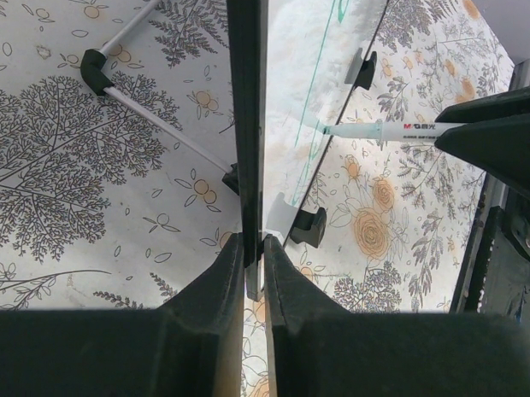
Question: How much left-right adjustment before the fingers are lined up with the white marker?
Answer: Right by 6.7 centimetres.

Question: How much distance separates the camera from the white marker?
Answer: 18.9 centimetres.

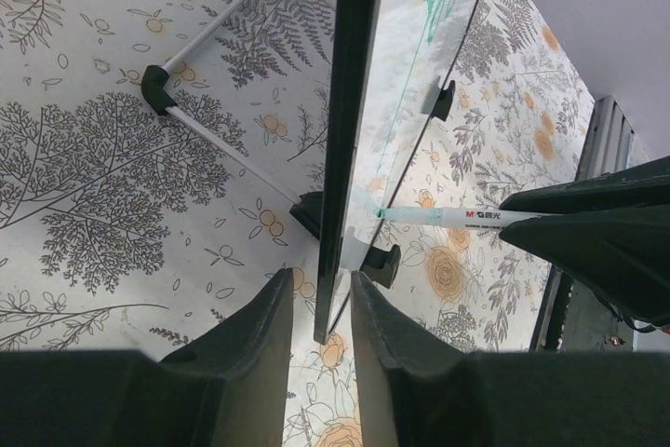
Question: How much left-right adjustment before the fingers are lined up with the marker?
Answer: Right by 5.8 centimetres.

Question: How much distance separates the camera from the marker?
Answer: 18.7 centimetres.

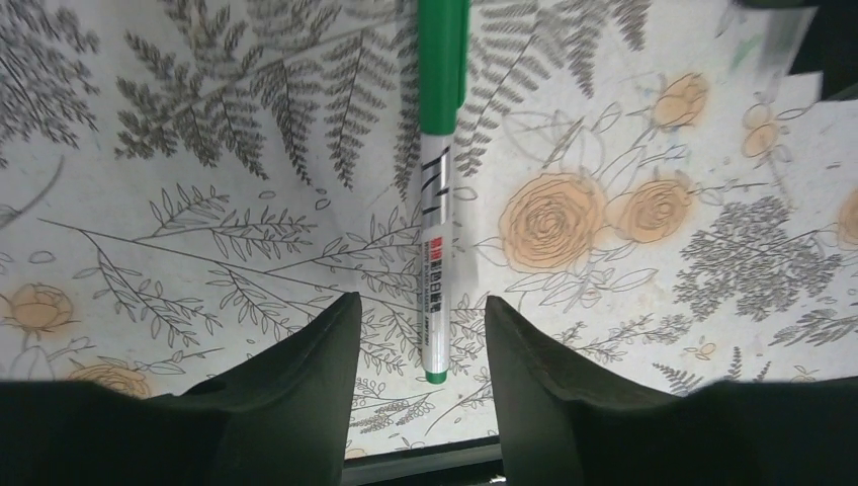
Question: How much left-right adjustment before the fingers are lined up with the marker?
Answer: Right by 0.4 centimetres.

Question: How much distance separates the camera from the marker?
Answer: 13.0 centimetres.

